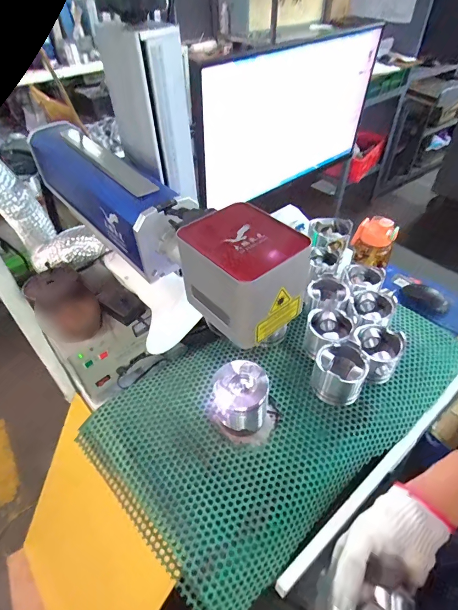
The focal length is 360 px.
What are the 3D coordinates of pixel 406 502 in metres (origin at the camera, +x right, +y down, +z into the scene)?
(0.180, 0.201, 0.369)

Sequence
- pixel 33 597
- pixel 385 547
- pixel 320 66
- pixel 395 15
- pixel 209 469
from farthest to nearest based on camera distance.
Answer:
pixel 395 15
pixel 33 597
pixel 320 66
pixel 209 469
pixel 385 547

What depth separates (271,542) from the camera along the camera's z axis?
0.548 metres

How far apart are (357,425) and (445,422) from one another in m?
0.782

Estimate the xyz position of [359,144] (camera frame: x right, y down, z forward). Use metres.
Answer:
(0.909, -1.120, 2.531)

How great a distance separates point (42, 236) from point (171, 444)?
0.566 meters

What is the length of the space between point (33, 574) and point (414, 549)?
49.66 inches

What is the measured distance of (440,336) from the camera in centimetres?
83.8

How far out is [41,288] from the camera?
0.691 metres

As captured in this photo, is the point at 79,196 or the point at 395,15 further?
the point at 395,15

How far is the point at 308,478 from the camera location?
1.957 ft

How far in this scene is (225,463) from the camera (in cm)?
61.2

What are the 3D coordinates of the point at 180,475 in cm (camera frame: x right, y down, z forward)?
(-7.9, 28.2, 59.9)

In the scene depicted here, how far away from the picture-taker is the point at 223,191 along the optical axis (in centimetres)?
162.7

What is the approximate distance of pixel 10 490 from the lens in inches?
56.45

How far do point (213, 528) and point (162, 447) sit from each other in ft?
0.512

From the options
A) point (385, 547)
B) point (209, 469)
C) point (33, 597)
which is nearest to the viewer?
point (385, 547)

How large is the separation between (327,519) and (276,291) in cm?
45.9

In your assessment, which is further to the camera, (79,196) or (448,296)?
(448,296)

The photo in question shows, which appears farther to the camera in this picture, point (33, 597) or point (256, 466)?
point (33, 597)

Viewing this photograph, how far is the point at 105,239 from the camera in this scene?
599 millimetres

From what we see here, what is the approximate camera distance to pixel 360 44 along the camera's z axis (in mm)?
758

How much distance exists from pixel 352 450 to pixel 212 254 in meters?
0.478
